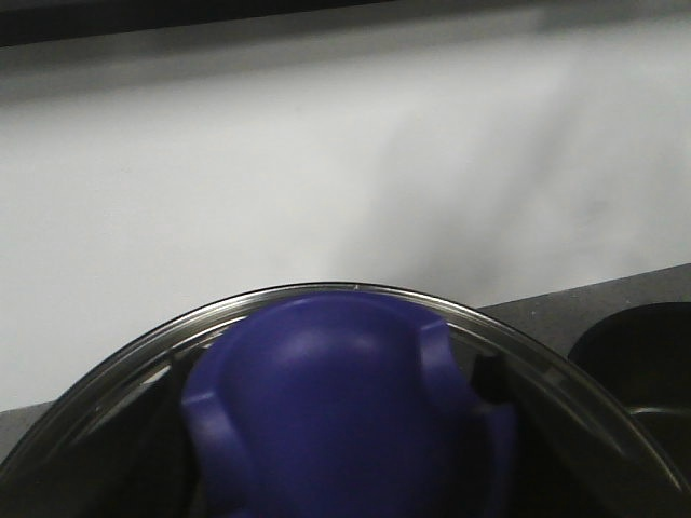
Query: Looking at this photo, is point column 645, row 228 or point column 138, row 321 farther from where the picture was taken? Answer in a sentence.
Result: Point column 645, row 228 is further away.
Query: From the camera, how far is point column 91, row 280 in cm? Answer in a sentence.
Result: It's about 41.9 cm away.
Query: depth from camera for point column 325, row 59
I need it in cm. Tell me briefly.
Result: Maybe 37.1 cm.
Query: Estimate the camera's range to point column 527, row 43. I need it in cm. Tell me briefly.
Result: 39.9 cm, roughly.
